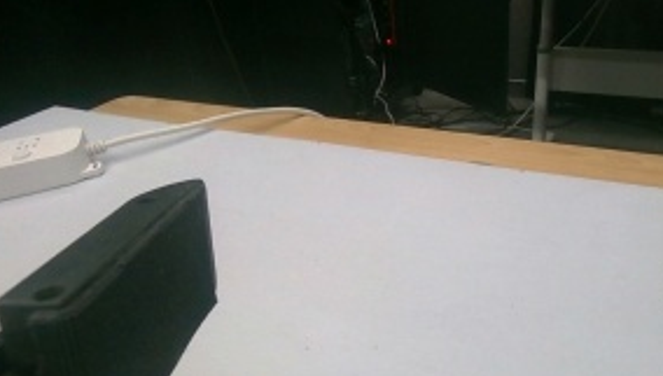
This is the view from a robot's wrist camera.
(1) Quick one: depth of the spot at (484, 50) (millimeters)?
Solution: I'd say 1760 millimeters.
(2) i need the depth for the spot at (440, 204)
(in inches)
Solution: Somewhere near 15.5 inches.
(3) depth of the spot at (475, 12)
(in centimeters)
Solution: Roughly 174.0 centimeters.
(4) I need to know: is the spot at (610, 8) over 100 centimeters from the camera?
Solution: Yes.
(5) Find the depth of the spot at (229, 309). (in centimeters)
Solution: 32.2 centimeters.
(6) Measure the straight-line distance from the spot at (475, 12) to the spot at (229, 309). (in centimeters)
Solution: ~168.2 centimeters
